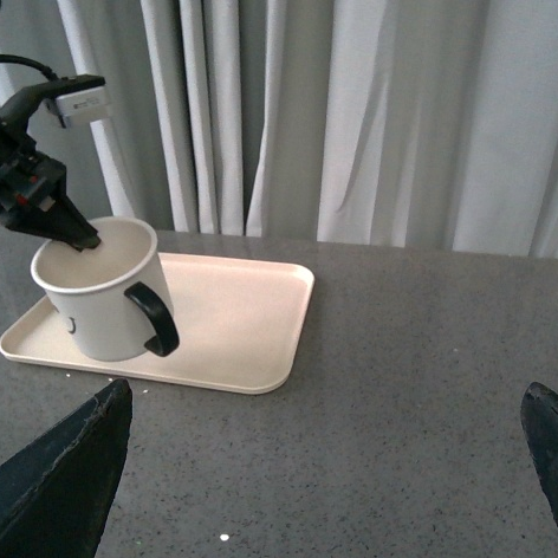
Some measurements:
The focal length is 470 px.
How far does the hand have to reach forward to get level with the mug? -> Around 25.8cm forward.
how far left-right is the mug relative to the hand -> 15.8cm to the left, roughly.
